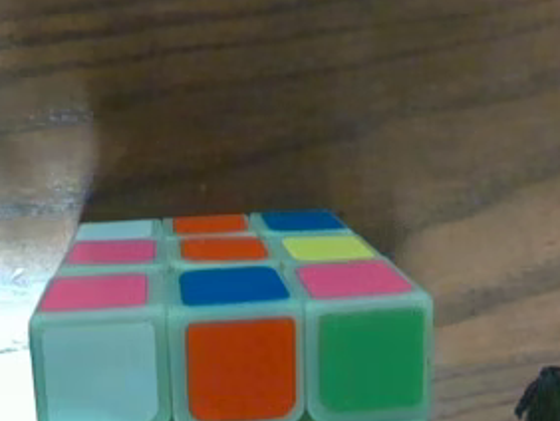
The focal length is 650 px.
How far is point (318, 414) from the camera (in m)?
0.09
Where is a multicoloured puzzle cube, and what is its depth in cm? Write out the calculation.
Pixel: (231, 328)
Endpoints: (34, 374), (429, 374)
Span in pixels = 429 - 34 = 395 px
Actual span: about 5.5 cm
Distance from the camera = focal length * actual span / span in pixels = 650 * 5.5 / 395 = 9.1 cm
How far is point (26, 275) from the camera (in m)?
0.14
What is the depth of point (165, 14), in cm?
13.6
